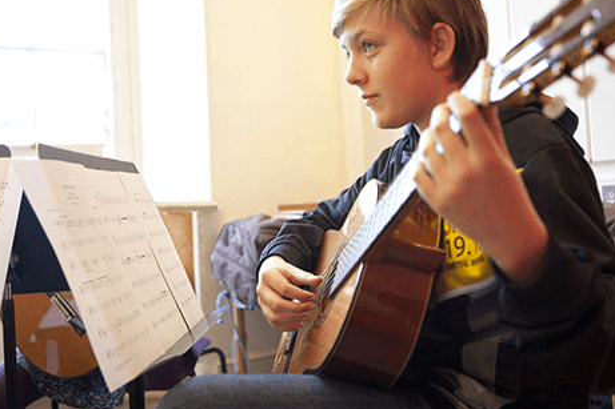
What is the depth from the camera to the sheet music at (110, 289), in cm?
83.2
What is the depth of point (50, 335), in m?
1.533
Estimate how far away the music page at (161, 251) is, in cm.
109.9
